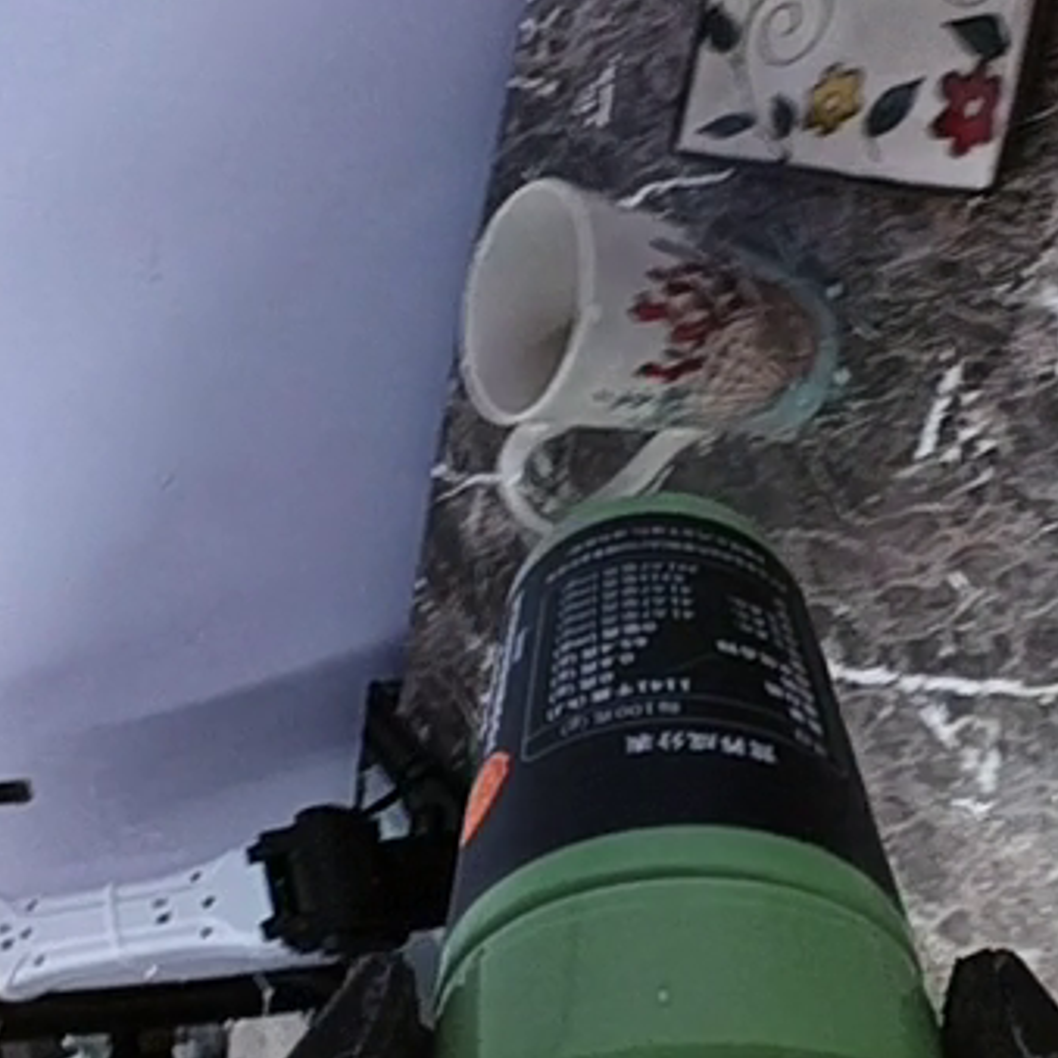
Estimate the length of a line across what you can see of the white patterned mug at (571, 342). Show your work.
Physical size ≈ 13.2 cm
Opposite edges: (465, 385), (770, 265)
Size in pixels = sqrt((770 - 465)^2 + (385 - 265)^2) = 328 px
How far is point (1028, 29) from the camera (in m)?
0.364
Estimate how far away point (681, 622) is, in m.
0.133
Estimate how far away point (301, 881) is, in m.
0.554
